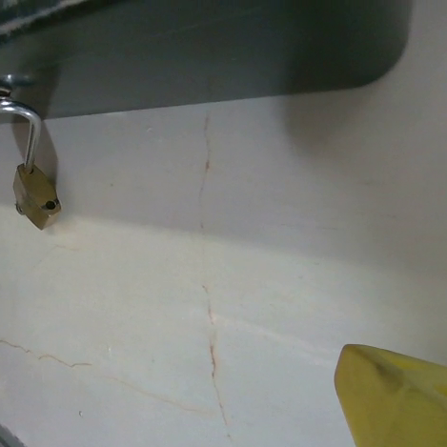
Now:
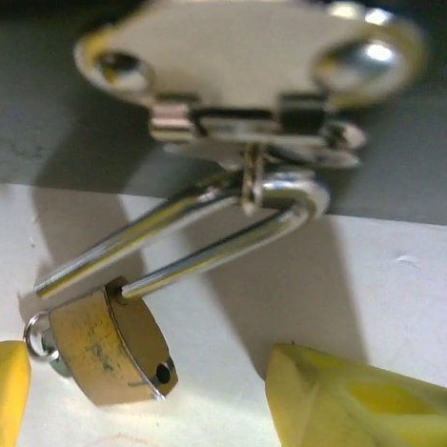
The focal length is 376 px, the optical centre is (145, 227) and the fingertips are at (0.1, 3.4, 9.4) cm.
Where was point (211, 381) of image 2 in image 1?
[87, 212]
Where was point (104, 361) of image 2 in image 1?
[27, 202]
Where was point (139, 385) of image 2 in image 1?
[39, 211]
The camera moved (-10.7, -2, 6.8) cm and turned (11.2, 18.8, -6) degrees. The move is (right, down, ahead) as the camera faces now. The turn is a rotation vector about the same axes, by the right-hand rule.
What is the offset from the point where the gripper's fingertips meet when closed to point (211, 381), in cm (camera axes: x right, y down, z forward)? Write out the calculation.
In image 1: (87, 212)
Lens distortion: small
Without the rotation = (87, 212) rotated by (-11.2, -18.8, 6) degrees = (-55, 275)
Shift in x = -55 − 211 = -266 px
Pixels from centre = -55 − 145 = -200 px
Depth = (focal length × move right − pixels from centre × move ahead) / shift = (376 × (-10.7) − (-200) × 6.8) / (-266) = (-4023.2 − (-1360)) / (-266) = -2663.2 / (-266) = 10.0 cm
Right of the camera = (x − centre x) × depth / focal length = (211 − 145) × 10.0 / 376 = 1.8 cm
Down from the camera = (y − centre y) × depth / focal length = (381 − 227) × 10.0 / 376 = 4.1 cm
Offset = (right, down, depth) − fingertips = (1.8, 4.1, 10.0) − (0.1, 3.4, 9.4) = (1.7, 0.7, 0.6) cm
Between the fingers? yes
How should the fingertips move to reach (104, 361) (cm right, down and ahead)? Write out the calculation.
In image 1: (27, 202)
Lens distortion: small
Without the rotation = (27, 202) rotated by (-11.2, -18.8, 6) degrees = (-131, 257)
Shift in x = -131 − 104 = -235 px
Pixels from centre = -131 − 145 = -276 px
Depth = (focal length × move right − pixels from centre × move ahead) / shift = (376 × (-10.7) − (-276) × 6.8) / (-235) = (-4023.2 − (-1876.8)) / (-235) = -2146.4 / (-235) = 9.1 cm
Right of the camera = (x − centre x) × depth / focal length = (104 − 145) × 9.1 / 376 = -1.0 cm
Down from the camera = (y − centre y) × depth / focal length = (361 − 227) × 9.1 / 376 = 3.2 cm
Offset = (right, down, depth) − fingertips = (-1.0, 3.2, 9.1) − (0.1, 3.4, 9.4) = (-1.1, -0.2, -0.3) cm
Between the fingers? yes
